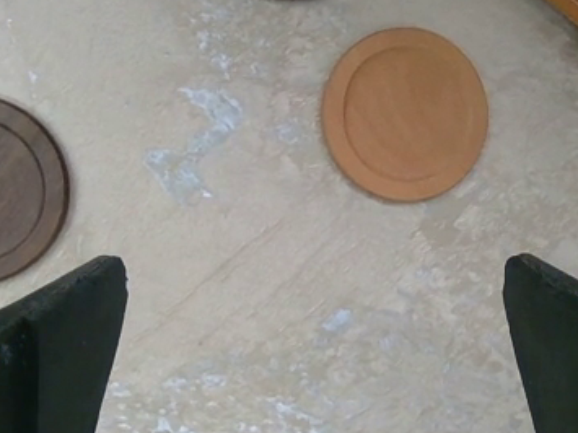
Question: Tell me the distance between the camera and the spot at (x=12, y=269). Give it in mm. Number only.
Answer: 308

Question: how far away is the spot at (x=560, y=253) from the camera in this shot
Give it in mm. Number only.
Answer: 352

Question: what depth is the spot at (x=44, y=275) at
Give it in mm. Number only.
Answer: 315

